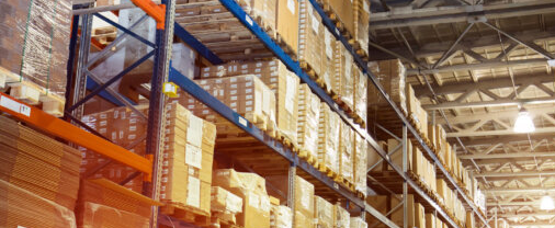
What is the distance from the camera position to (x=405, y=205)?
12478mm

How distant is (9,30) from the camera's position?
391cm

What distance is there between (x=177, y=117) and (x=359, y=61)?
5.42 meters

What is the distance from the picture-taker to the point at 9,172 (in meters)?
3.79

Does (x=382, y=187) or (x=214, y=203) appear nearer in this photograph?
(x=214, y=203)

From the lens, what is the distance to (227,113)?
636cm

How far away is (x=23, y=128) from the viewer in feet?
12.9

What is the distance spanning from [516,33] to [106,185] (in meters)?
11.7

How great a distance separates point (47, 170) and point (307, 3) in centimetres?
476

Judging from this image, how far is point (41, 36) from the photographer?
412 centimetres

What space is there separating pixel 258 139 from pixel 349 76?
10.2 ft

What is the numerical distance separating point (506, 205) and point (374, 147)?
1974cm

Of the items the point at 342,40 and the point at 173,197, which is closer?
the point at 173,197

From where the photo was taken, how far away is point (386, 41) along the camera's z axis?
49.8ft

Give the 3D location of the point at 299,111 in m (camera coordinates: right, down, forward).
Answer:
(0.25, -0.03, 7.98)

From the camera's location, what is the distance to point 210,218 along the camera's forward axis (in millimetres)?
6028

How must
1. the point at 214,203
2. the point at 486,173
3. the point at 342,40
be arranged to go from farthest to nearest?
the point at 486,173, the point at 342,40, the point at 214,203

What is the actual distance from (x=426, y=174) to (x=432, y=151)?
3.69 feet

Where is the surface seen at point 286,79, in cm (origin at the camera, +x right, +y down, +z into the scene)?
(10, -35, 751)

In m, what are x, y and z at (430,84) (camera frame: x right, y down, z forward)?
(3.65, -0.69, 17.28)

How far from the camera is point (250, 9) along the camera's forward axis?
22.9 feet

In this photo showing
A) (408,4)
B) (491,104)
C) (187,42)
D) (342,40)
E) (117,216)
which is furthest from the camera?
(491,104)
